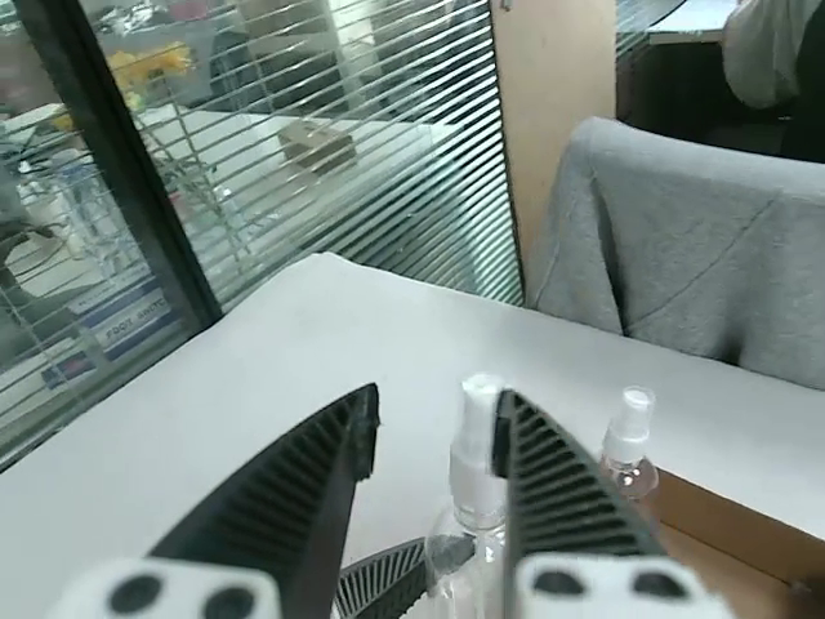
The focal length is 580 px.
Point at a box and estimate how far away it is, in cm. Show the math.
Pixel: (740, 529)
Edges: (720, 593), (756, 513)
Span in pixels = √((756 - 720)² + (593 - 513)²) = 88 px
Real span ≈ 5.5 cm
Depth = focal length × real span / span in pixels = 580 × 5.5 / 88 = 36.2 cm
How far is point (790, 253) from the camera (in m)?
0.45
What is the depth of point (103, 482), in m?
0.53
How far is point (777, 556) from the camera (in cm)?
35.9
